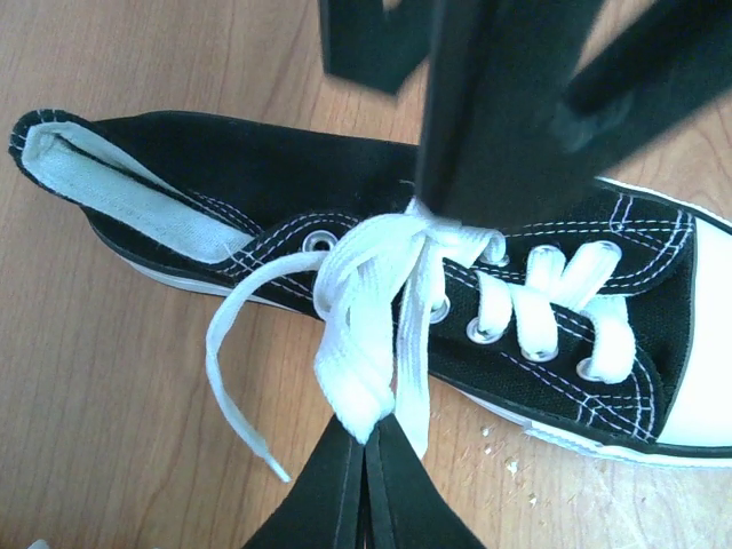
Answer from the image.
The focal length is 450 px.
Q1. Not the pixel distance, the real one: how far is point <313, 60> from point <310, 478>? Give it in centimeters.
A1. 18.3

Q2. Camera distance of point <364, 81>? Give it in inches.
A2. 3.3

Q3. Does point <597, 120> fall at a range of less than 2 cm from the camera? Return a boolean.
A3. False

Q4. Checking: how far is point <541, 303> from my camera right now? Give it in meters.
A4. 0.118

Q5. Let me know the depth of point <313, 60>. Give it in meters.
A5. 0.198

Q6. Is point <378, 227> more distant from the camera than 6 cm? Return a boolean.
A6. True

